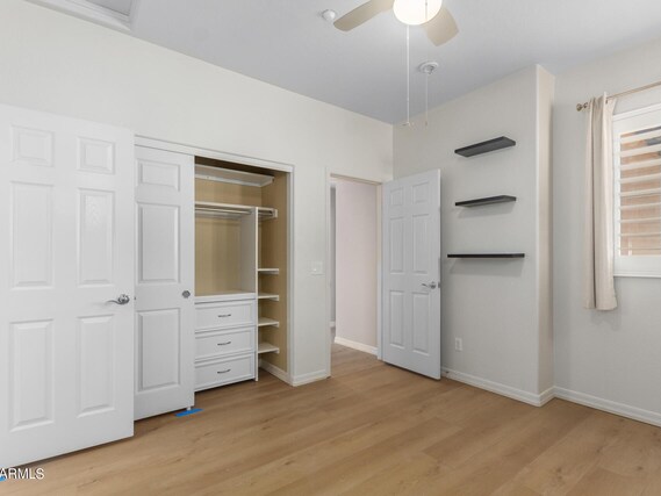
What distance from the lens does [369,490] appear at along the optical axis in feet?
6.14

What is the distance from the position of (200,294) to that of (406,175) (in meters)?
2.58

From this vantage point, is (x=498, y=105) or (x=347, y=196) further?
(x=347, y=196)

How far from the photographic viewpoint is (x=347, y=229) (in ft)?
16.4

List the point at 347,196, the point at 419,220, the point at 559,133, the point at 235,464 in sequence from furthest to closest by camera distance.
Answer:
the point at 347,196 → the point at 419,220 → the point at 559,133 → the point at 235,464

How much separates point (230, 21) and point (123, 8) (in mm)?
744

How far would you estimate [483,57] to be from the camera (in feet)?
9.33

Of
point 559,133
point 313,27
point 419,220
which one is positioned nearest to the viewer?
point 313,27

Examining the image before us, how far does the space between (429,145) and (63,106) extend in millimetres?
3231

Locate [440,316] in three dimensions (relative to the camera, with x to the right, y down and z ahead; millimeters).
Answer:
(1146, 711, 3662)

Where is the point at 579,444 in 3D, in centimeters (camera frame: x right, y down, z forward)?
(165, 130, 233)

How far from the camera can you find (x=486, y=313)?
332cm

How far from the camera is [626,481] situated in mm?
1941

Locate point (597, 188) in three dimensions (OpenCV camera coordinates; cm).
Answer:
(212, -47, 279)

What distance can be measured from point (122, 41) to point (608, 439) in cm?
443

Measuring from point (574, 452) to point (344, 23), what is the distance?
2.91 m

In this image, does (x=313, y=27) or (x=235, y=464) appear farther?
(x=313, y=27)

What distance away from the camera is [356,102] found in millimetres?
3688

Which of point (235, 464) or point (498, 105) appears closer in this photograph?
point (235, 464)

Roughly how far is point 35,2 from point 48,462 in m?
2.87

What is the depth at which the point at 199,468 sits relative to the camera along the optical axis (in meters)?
2.07

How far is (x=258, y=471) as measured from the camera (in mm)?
2046

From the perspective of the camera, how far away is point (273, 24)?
2487 millimetres
